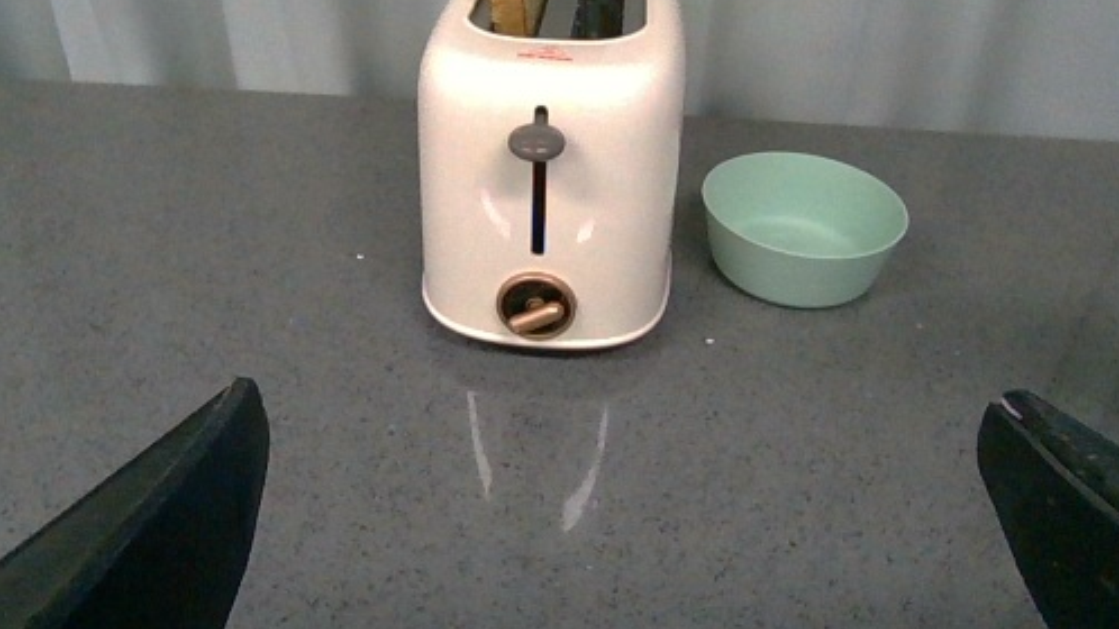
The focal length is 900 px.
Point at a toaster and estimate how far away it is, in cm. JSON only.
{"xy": [549, 131], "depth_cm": 38.4}
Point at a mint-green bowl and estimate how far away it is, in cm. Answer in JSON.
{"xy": [803, 228], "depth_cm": 58.1}
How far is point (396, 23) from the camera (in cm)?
73.2
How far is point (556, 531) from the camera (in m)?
0.383
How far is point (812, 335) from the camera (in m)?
0.498
